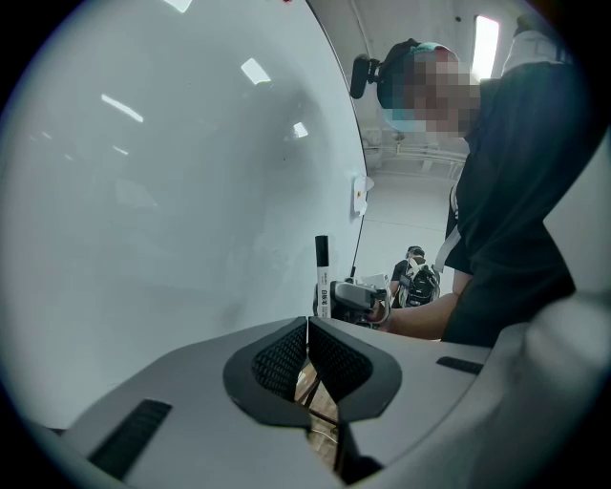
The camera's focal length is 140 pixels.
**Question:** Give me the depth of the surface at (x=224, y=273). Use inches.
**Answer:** Close to 5.9in.

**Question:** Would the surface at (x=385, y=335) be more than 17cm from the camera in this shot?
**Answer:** No

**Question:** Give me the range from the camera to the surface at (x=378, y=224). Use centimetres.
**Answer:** The depth is 209.6cm.

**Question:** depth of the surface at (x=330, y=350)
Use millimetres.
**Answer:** About 77mm from the camera.

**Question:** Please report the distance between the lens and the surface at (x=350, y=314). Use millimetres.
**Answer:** The surface at (x=350, y=314) sits about 236mm away.

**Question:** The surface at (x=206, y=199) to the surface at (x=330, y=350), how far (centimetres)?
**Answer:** Around 16.1cm, point to point.

